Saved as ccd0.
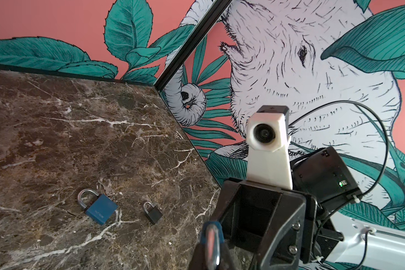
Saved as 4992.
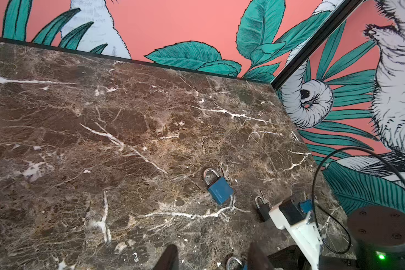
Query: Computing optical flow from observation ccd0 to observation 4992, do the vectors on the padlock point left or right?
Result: Right.
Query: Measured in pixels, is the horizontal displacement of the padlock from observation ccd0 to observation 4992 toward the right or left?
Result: Right.
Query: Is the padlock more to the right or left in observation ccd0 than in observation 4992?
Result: Left.
